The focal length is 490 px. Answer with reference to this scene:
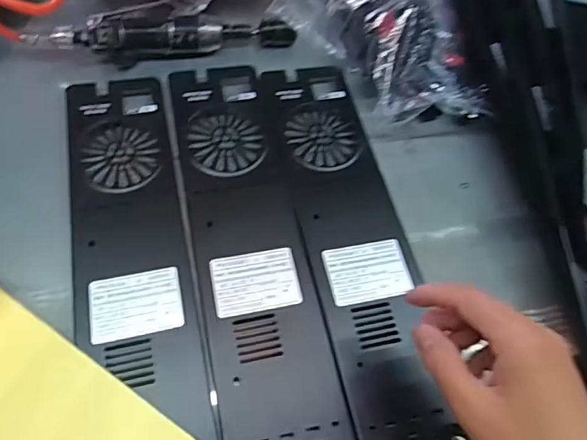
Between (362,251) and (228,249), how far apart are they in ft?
0.400

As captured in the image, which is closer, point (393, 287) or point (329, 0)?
point (393, 287)

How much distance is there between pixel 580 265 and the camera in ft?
1.423

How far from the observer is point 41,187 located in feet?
1.556

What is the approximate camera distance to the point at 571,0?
510 mm

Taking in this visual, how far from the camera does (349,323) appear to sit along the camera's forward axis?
42.3cm

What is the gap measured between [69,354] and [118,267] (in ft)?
0.257

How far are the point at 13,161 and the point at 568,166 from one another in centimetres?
52.0

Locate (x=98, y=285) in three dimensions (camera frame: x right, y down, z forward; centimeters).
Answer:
(-16.1, 5.2, 40.3)

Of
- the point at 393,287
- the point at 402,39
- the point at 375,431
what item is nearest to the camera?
the point at 375,431

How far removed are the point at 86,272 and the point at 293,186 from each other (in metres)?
0.198

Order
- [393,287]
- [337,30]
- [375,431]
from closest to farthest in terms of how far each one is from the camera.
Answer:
[375,431], [393,287], [337,30]

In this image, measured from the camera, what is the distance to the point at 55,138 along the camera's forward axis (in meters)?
0.485

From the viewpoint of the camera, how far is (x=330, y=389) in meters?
0.401

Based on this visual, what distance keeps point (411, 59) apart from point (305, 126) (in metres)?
0.125

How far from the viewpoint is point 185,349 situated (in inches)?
15.55

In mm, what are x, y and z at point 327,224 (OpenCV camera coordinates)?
(30, 3, 460)

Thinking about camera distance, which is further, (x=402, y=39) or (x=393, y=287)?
(x=402, y=39)

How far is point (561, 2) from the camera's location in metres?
0.510

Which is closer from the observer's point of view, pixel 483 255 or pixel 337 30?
pixel 483 255

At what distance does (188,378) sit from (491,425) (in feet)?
0.695

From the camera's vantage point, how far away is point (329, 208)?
0.469m

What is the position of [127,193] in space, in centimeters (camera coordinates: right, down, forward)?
(-15.4, -2.5, 44.5)
